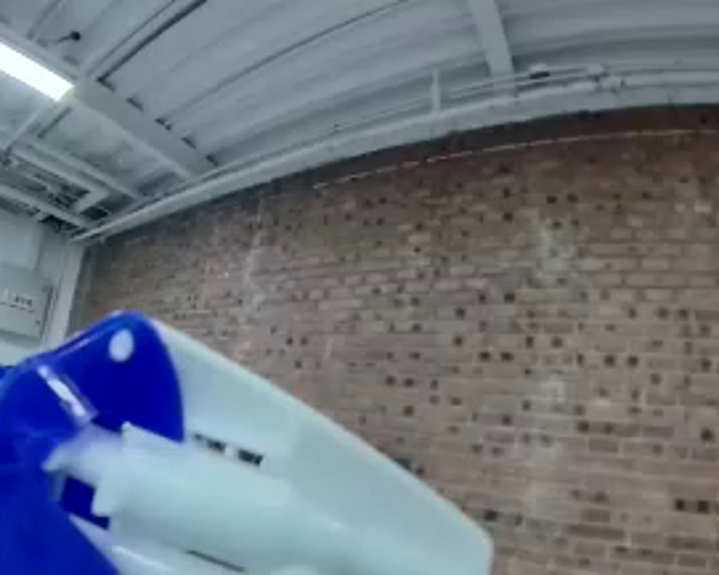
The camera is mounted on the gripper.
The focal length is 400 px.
Is it the case that pixel (295, 165) is closer to the camera than pixel (539, 72)?
=> No.
Given pixel (497, 268) and pixel (481, 72), return the one closer to the camera. Answer in a sentence.
=> That would be pixel (497, 268).
Looking at this photo, what's the depth of pixel (277, 46)? Tell me briefly.
=> 192 cm, roughly.
At what distance from the camera does pixel (473, 446) appear? Answer in a sentence.
=> The depth is 146 cm.
distance from camera to pixel (303, 165)? Tell me briefly.
=> 226 cm.
How long would a straight line from pixel (277, 46) to pixel (497, 268) be? Tell me briefly.
=> About 147 cm.
